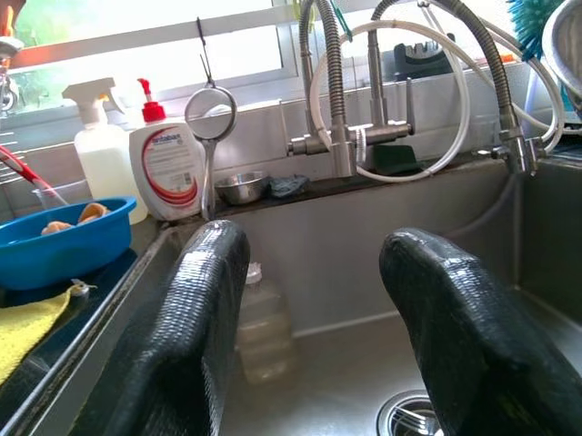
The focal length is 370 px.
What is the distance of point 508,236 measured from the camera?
57.0 cm

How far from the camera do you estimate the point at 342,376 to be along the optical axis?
1.624 feet

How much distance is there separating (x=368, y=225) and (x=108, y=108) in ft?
1.316

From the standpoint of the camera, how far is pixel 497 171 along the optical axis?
53.7 cm

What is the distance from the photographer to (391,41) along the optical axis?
59.3 centimetres

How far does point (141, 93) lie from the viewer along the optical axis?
0.489 m

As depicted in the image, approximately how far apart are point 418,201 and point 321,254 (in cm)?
16.4

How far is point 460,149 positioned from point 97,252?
0.515 m

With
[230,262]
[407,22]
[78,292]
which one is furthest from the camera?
[407,22]

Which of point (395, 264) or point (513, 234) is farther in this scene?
point (513, 234)

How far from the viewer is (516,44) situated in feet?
1.360

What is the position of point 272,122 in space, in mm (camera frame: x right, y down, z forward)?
(-34, -140, 548)

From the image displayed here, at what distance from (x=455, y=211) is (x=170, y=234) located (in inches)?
16.30

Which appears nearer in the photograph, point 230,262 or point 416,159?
point 230,262

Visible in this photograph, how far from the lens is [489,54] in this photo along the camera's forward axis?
1.301 ft

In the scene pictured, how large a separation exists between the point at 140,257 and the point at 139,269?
0.074 ft

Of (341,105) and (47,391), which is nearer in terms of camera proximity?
(47,391)

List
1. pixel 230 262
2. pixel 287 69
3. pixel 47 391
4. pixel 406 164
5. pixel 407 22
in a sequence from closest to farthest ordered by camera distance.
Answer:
pixel 230 262 < pixel 47 391 < pixel 407 22 < pixel 406 164 < pixel 287 69

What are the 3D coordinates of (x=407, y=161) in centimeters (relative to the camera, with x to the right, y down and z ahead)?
(17.0, -8.2, 54.9)

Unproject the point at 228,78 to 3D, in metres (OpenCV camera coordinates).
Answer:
(-0.111, -0.229, 0.610)

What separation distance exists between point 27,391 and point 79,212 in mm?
289

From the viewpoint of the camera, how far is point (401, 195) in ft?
1.748

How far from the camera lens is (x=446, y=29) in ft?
1.849
